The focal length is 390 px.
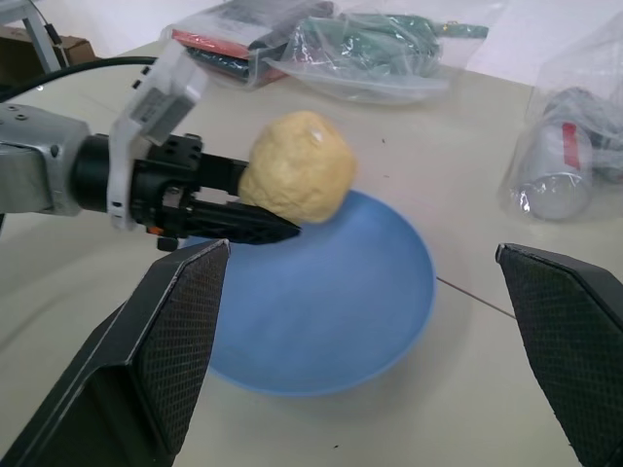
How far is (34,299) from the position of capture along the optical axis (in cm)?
30.1

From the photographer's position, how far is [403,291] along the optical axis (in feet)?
0.918

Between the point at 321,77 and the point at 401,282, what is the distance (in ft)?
1.084

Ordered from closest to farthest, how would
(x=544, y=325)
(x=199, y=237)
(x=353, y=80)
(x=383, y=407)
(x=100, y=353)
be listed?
(x=100, y=353)
(x=544, y=325)
(x=383, y=407)
(x=199, y=237)
(x=353, y=80)

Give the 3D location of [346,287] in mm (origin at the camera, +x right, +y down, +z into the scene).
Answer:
(30, 41, 292)

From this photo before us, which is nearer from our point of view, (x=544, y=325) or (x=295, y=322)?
(x=544, y=325)

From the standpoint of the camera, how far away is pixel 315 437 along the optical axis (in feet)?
0.719

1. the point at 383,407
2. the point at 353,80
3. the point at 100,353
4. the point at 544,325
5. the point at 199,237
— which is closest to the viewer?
the point at 100,353

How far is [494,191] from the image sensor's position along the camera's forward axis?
0.393m

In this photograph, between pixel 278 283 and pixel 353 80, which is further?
pixel 353 80

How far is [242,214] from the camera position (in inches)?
10.76

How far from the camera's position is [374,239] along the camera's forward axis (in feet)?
1.045

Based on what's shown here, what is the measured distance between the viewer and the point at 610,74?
1.340 feet

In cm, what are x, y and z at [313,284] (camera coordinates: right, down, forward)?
(0.6, 3.9, 29.5)

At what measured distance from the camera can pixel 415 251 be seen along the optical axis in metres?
0.299

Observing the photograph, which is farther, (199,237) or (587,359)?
(199,237)

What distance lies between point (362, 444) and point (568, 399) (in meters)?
0.169

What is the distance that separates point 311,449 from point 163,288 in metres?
0.186

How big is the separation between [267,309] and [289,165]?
10.5cm

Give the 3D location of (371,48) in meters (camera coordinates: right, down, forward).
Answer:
(0.090, -0.258, 0.529)

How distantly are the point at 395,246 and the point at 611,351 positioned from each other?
24.6 centimetres

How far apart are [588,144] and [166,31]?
2.017 ft

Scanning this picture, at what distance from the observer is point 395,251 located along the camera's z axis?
1.004 feet
